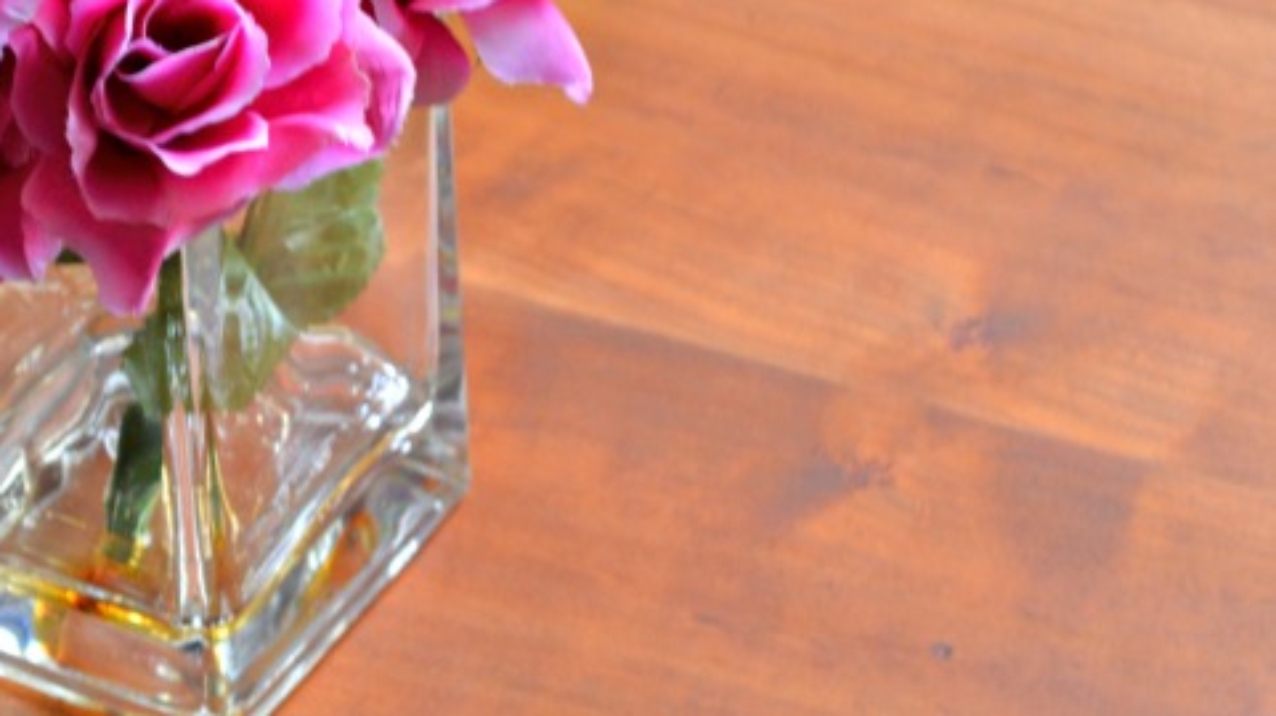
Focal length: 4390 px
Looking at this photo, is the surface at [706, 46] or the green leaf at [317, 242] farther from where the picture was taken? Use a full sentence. Of the surface at [706, 46] and the green leaf at [317, 242], the more remote from the camera is the surface at [706, 46].
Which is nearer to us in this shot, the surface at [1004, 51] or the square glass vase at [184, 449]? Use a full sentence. In this photo, of the surface at [1004, 51] and the square glass vase at [184, 449], the one closer to the camera is the square glass vase at [184, 449].
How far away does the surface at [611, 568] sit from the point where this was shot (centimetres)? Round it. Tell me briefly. The depth of the surface at [611, 568] is 86cm.
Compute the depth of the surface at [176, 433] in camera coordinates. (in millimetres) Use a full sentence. From the viewpoint of this photo, the surface at [176, 433] is 796mm away.
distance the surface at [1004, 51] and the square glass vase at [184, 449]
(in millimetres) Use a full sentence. Between the surface at [1004, 51] and the square glass vase at [184, 449], the distance is 278mm.
